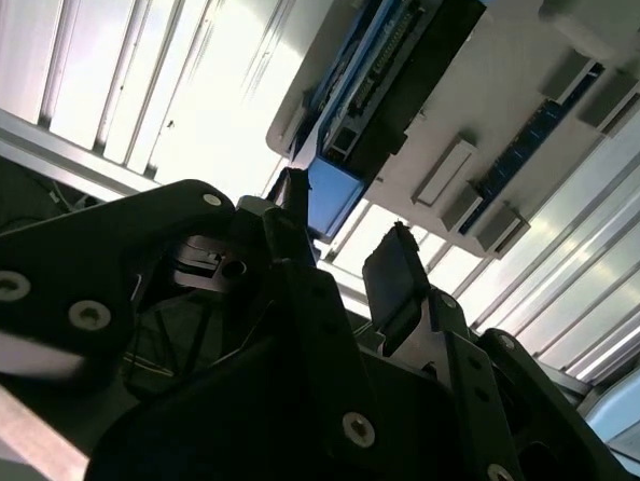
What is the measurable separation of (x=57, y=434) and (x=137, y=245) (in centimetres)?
3.6

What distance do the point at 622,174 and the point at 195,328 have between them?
1.24 meters

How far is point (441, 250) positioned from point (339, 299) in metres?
0.29

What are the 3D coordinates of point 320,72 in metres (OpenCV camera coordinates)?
(0.000, -0.113, 0.289)

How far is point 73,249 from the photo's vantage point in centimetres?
7.2

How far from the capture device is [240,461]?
0.197 feet

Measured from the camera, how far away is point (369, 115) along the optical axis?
15.2 centimetres

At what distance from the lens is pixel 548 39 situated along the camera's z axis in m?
0.27

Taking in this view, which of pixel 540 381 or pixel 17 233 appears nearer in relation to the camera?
pixel 17 233

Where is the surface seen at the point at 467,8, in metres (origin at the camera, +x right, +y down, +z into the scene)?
(0.046, -0.073, 0.135)

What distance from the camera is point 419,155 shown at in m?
0.31

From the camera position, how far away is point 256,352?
0.08m

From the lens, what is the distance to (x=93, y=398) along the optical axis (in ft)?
0.20

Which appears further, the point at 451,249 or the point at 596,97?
the point at 451,249

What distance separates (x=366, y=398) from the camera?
0.07m

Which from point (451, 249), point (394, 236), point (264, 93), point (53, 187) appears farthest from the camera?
point (53, 187)

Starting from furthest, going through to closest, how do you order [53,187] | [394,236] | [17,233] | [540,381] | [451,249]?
1. [53,187]
2. [451,249]
3. [394,236]
4. [540,381]
5. [17,233]

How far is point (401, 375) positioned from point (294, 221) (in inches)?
1.97

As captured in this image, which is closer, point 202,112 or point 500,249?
point 202,112

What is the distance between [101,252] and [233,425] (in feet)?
0.12

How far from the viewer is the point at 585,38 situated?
0.488ft

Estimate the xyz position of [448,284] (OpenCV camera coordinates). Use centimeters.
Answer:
(11.5, 3.9, 38.3)

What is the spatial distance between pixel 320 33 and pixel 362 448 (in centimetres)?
27.0
